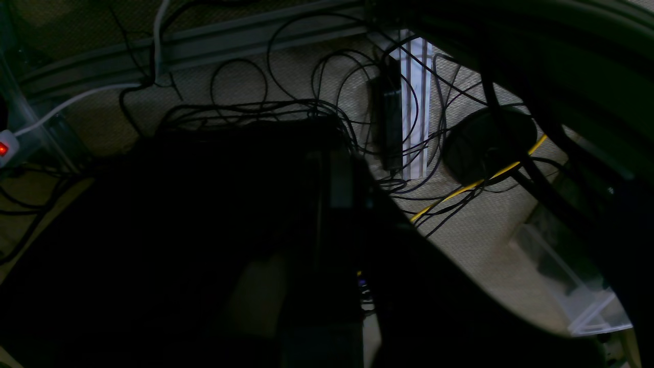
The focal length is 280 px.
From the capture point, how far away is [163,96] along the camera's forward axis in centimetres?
61.8

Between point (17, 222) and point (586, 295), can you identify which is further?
point (586, 295)

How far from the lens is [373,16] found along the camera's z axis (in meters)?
0.479

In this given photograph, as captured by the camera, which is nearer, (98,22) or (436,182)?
(98,22)

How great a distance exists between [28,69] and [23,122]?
105 mm

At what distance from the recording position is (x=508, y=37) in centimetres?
19.7

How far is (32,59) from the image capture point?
0.538 metres

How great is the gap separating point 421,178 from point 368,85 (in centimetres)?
29.7

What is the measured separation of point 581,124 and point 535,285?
117.0 centimetres

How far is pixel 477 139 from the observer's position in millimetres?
682

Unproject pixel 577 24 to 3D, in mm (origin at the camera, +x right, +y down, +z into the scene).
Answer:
(132, -87, 147)

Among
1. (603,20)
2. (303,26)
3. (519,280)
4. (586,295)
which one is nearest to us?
(603,20)

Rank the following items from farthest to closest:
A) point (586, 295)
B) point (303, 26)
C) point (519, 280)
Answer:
point (519, 280) → point (586, 295) → point (303, 26)

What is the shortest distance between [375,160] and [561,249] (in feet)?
1.955

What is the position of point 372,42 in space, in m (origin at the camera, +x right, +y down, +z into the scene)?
(0.081, -0.294, 0.564)

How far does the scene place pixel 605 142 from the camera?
139mm

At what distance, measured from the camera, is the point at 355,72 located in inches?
23.79

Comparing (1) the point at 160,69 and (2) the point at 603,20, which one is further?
(1) the point at 160,69

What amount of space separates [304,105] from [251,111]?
0.124 metres

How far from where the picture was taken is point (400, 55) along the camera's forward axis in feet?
1.740

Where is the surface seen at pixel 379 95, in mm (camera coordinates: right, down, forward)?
(100, -193, 585)

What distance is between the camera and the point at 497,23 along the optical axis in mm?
203

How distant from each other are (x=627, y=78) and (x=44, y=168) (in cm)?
94.6
